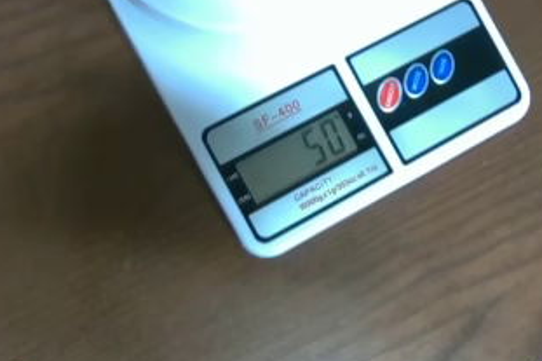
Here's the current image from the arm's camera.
Is the scale seen at <328, 61> down or up from the display, going by the image? Answer: up
Is the display too wide to grasp if the fingers open to 3 centimeters? Answer: No.
